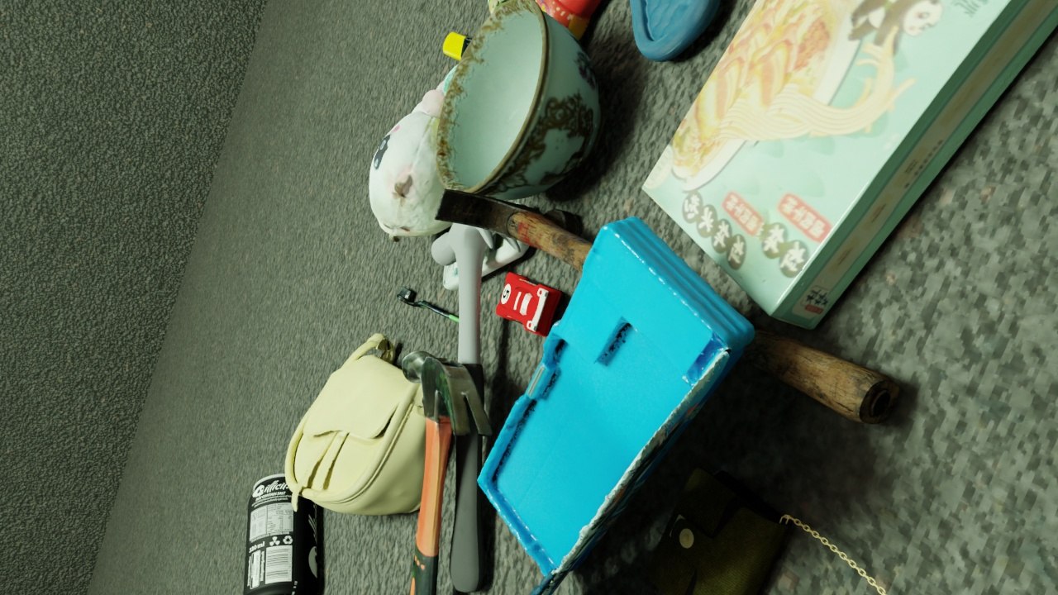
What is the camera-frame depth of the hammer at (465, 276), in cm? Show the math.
Opposite edges: (491, 233), (451, 584)
Actual size across the view ≈ 29.2 cm
Size in pixels = √((491 - 451)² + (584 - 233)²) = 353 px
Focal length ≈ 760 px
Depth = focal length · actual size / size in pixels = 760 · 29.2 / 353 = 62.9 cm
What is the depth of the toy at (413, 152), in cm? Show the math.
Opposite edges: (428, 91), (435, 234)
Actual size across the view ≈ 14.9 cm
Size in pixels = √((435 - 428)² + (234 - 91)²) = 143 px
Depth = focal length · actual size / size in pixels = 760 · 14.9 / 143 = 79.2 cm
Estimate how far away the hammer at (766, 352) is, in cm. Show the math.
Opposite edges: (442, 197), (892, 410)
Actual size across the view ≈ 30.4 cm
Size in pixels = √((892 - 442)² + (410 - 197)²) = 498 px
Depth = focal length · actual size / size in pixels = 760 · 30.4 / 498 = 46.4 cm
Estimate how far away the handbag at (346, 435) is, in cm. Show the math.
Opposite edges: (374, 333), (374, 515)
Actual size across the view ≈ 18.2 cm
Size in pixels = 515 - 333 = 182 px
Depth = focal length · actual size / size in pixels = 760 · 18.2 / 182 = 76.0 cm
